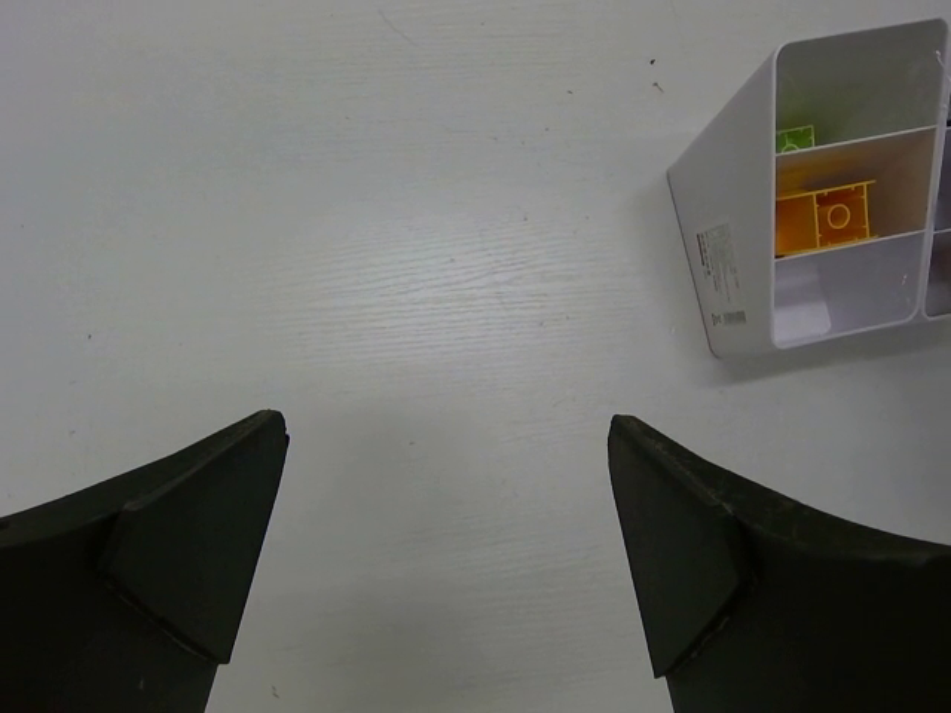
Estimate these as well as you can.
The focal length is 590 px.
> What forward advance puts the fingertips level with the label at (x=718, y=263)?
Approximately 7.8 in.
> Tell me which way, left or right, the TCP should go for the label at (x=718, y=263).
Right.
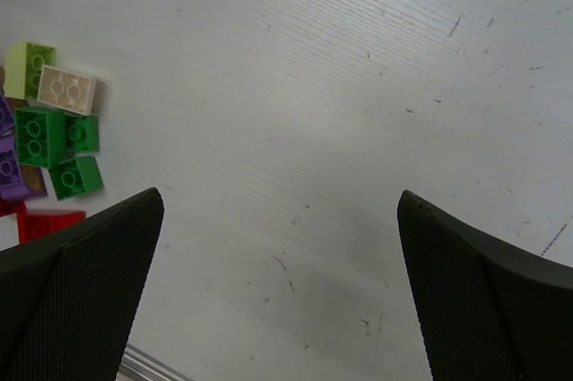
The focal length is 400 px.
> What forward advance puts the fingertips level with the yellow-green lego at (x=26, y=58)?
Approximately 7.3 in.
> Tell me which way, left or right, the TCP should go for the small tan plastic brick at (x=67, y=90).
Left.
